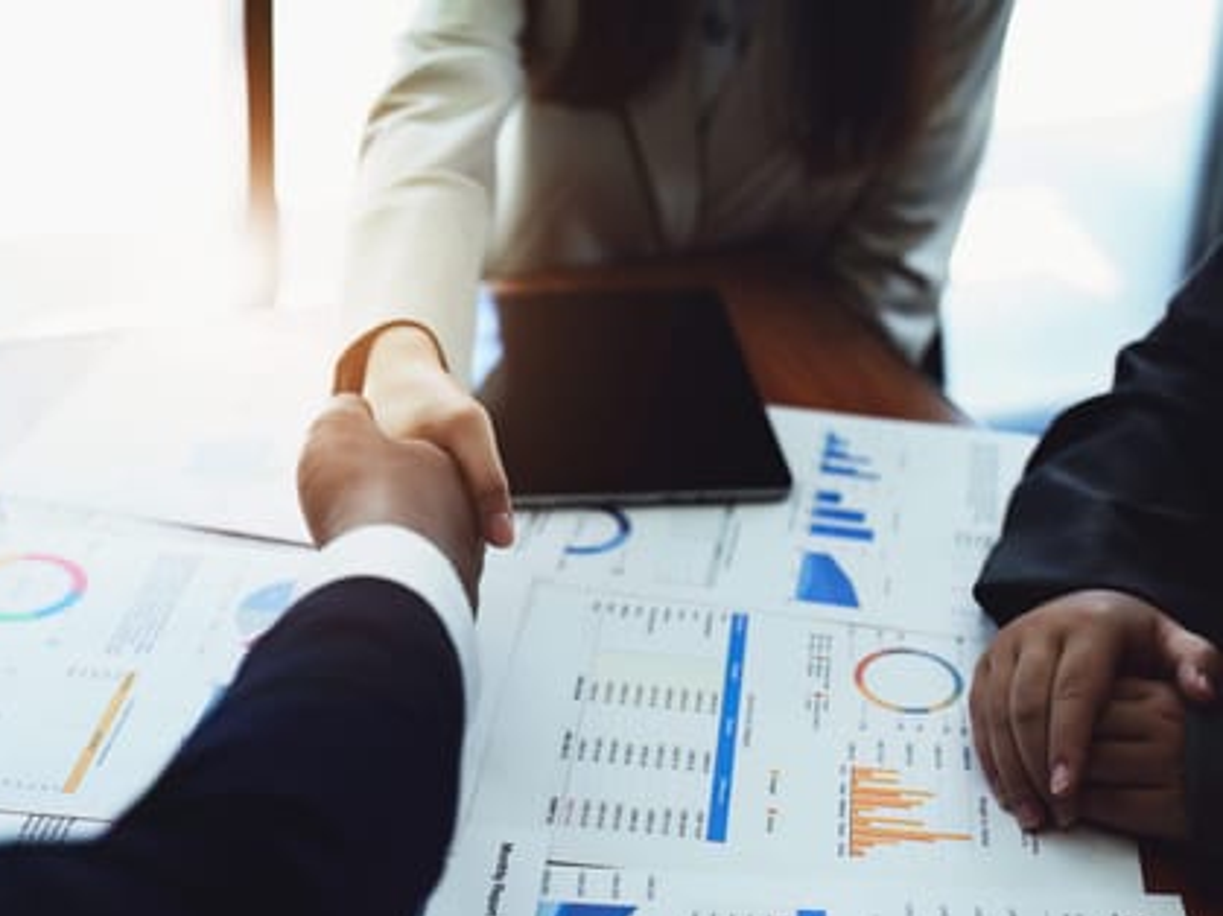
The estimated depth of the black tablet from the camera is 145 centimeters.
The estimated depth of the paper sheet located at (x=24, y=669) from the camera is 124 centimeters.
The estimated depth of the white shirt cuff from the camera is 105 centimeters.
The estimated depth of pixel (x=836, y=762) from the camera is 118 centimeters.
